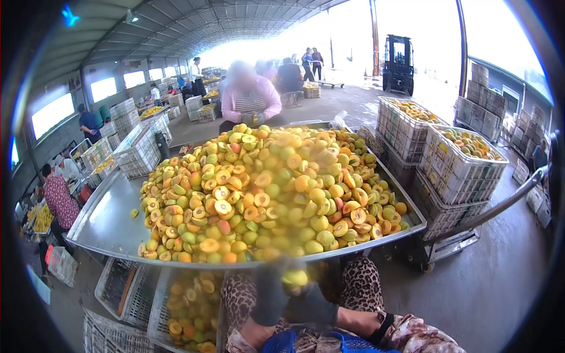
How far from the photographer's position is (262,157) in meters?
0.828

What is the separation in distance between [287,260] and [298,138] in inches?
21.39

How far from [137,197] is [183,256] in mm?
1126

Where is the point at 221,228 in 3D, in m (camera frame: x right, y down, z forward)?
(-0.252, 0.193, 0.641)

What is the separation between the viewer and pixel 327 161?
79.0cm

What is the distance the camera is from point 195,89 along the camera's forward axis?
409.4cm

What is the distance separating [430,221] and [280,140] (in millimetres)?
901

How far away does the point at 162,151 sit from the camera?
122.3 centimetres

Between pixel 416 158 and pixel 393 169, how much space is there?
0.199m

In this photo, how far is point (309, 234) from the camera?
1.932 feet

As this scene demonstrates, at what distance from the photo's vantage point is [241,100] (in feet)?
4.698

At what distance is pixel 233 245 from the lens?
24.07 inches

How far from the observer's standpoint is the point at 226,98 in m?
1.430

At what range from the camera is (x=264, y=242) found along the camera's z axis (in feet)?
2.041

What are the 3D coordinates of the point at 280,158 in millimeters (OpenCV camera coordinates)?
(-33, -84, 790)

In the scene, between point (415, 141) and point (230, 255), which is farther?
point (415, 141)

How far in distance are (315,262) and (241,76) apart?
152.8 cm

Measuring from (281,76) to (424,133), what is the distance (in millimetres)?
3263

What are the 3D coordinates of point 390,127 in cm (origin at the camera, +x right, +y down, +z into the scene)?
(72.5, -35.1, 109.4)
